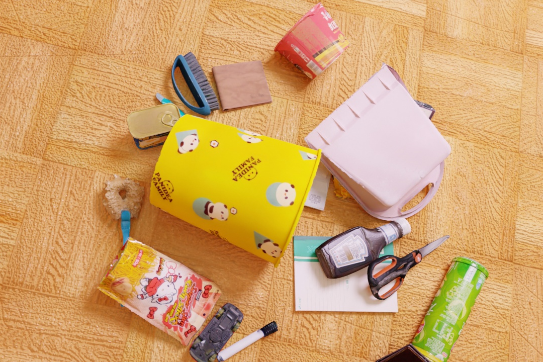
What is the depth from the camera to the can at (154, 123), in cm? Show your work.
Edges: (128, 128), (181, 115)
Real size across the view ≈ 11.0 cm
Size in pixels = √((181 - 128)² + (128 - 115)²) = 55 px
Focal length ≈ 460 px
Depth = focal length × real size / size in pixels = 460 × 11.0 / 55 = 92.0 cm
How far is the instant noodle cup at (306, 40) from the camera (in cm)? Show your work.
Edges: (321, 3), (274, 50)
Real size across the view ≈ 14.2 cm
Size in pixels = √((321 - 274)² + (50 - 3)²) = 66 px
Depth = focal length × real size / size in pixels = 460 × 14.2 / 66 = 99.0 cm
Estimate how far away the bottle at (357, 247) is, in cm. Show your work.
Edges: (320, 265), (409, 224)
Real size across the view ≈ 19.5 cm
Size in pixels = √((409 - 320)² + (265 - 224)²) = 98 px
Depth = focal length × real size / size in pixels = 460 × 19.5 / 98 = 91.5 cm
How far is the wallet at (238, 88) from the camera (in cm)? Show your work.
Edges: (216, 89), (266, 80)
Real size across the view ≈ 10.9 cm
Size in pixels = √((266 - 216)² + (89 - 80)²) = 51 px
Depth = focal length × real size / size in pixels = 460 × 10.9 / 51 = 98.3 cm
